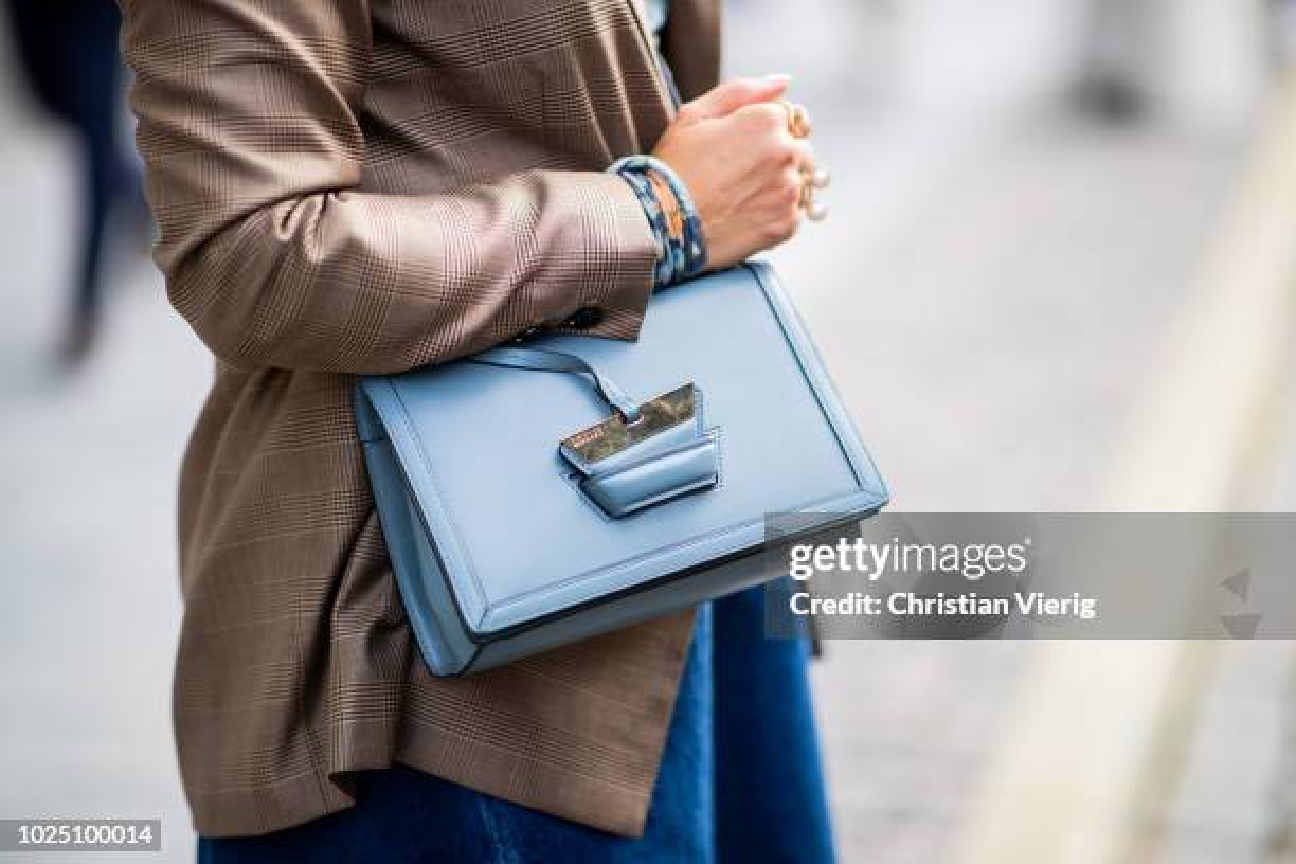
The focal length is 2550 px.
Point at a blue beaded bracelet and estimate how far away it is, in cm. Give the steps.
Pixel: (668, 244)
Opposite edges: (638, 155), (691, 276)
Apparent span = √((691 − 638)² + (276 − 155)²) = 132 px
Real span ≈ 6.6 cm
Depth = focal length × real span / apparent span = 2550 × 6.6 / 132 = 127.5 cm
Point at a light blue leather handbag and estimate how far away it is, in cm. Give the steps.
Pixel: (606, 473)
Opposite edges: (390, 545), (831, 392)
Apparent span = √((831 − 390)² + (545 − 392)²) = 467 px
Real span ≈ 22.6 cm
Depth = focal length × real span / apparent span = 2550 × 22.6 / 467 = 123.4 cm
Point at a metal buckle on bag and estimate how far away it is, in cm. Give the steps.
Pixel: (636, 430)
Opposite edges: (572, 452), (695, 399)
Apparent span = √((695 − 572)² + (452 − 399)²) = 134 px
Real span ≈ 6.5 cm
Depth = focal length × real span / apparent span = 2550 × 6.5 / 134 = 123.7 cm
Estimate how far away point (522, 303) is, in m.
1.231
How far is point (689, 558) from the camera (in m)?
1.234
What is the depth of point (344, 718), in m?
1.243
